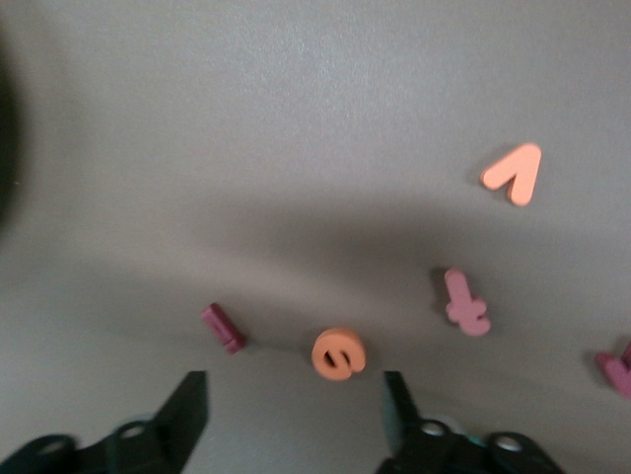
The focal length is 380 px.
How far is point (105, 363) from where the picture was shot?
216 mm

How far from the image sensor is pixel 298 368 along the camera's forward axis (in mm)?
203

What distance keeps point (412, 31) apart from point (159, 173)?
0.437ft

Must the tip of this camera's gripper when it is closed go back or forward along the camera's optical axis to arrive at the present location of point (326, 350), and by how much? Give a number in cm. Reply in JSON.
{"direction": "forward", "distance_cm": 2.9}

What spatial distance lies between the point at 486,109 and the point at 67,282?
0.750ft

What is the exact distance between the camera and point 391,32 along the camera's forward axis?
6.37 inches

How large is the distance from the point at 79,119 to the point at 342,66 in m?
0.130

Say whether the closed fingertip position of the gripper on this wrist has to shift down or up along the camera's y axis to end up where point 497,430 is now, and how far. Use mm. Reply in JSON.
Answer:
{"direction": "down", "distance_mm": 36}

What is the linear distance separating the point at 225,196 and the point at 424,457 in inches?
5.46

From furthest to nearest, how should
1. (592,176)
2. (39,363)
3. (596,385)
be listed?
1. (39,363)
2. (596,385)
3. (592,176)

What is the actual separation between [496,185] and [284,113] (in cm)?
9.9

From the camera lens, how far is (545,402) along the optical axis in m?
0.192

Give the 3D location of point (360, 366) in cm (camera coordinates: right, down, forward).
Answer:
(2.1, 6.3, 19.2)

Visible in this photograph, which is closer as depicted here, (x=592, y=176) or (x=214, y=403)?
(x=592, y=176)

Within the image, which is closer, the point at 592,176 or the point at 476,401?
the point at 592,176

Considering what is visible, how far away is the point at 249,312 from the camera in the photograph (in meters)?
0.199

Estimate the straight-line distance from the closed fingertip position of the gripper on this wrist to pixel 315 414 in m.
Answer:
0.055

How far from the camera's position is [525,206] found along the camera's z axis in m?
0.172

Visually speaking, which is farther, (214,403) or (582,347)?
(214,403)

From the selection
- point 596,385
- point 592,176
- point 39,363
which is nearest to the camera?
point 592,176

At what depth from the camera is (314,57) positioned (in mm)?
168

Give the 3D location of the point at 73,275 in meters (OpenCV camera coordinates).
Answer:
(-0.133, 0.018, 0.205)

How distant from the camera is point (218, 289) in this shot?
198mm

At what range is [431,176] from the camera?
0.570 feet

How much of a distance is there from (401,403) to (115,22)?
0.660ft

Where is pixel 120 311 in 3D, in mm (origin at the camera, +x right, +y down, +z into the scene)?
(-108, 38, 207)

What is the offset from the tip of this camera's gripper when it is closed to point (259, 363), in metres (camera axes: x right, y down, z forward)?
(-0.021, 0.004, 0.041)
